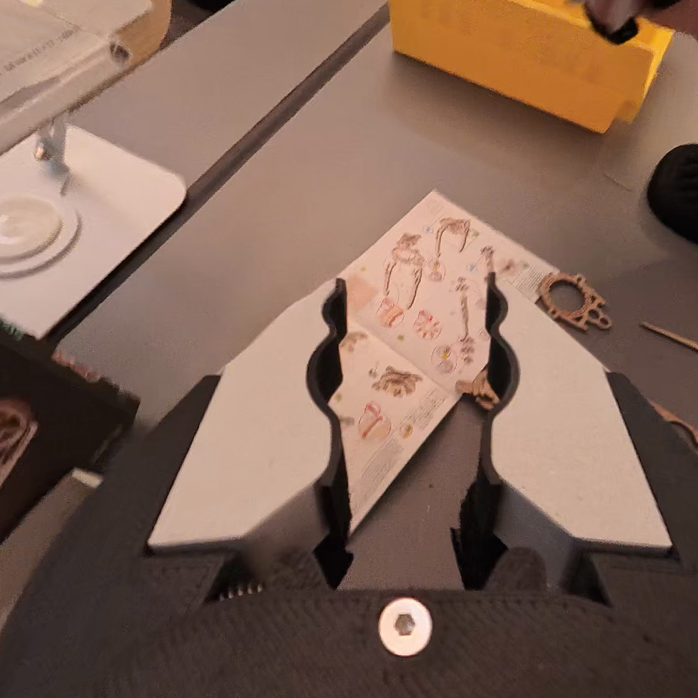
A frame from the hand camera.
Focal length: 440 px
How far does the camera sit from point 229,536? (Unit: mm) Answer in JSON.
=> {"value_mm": 69}
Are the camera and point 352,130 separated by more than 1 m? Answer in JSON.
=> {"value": false}
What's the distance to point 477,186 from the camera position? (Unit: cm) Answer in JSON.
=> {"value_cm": 40.7}
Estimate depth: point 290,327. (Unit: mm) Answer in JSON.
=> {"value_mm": 112}
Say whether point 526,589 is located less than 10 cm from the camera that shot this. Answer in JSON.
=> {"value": true}
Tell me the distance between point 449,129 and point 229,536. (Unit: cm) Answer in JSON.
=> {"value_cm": 47.1}
